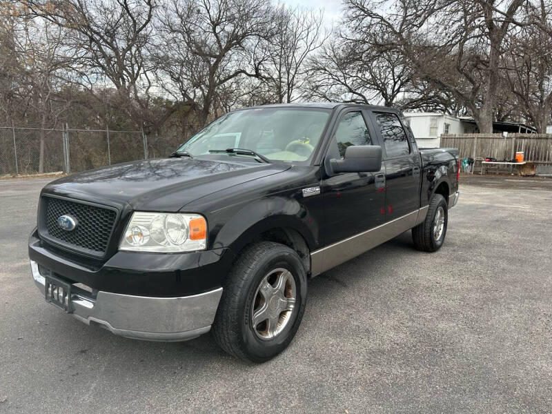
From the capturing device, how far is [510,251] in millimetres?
5383

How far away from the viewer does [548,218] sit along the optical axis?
25.6 feet

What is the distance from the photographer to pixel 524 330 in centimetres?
311

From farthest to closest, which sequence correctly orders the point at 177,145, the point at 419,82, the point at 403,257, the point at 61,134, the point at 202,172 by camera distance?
the point at 419,82, the point at 177,145, the point at 61,134, the point at 403,257, the point at 202,172

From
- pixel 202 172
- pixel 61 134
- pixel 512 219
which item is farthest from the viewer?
pixel 61 134

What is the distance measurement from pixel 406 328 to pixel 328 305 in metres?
0.72

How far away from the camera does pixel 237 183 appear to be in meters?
2.54

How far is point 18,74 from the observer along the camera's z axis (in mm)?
17438

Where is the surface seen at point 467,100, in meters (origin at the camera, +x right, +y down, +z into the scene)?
(11.54, -6.43, 23.34)

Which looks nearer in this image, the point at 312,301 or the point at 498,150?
the point at 312,301

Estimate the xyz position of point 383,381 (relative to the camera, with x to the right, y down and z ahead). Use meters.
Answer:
(0.68, 1.10, 2.44)

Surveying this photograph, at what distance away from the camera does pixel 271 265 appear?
2.55 m

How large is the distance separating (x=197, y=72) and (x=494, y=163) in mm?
15892

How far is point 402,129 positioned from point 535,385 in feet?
10.1

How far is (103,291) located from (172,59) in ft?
68.3

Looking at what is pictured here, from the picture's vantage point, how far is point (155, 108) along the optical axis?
22625 mm

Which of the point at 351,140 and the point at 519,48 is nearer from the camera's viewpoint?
the point at 351,140

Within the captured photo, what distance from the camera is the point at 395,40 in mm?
23344

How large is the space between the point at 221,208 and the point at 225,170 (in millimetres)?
617

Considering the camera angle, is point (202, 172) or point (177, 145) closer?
point (202, 172)

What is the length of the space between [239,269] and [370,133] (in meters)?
2.26

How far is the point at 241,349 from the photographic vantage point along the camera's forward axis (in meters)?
2.45

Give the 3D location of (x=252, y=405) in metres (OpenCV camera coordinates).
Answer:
(-0.13, 1.14, 2.23)
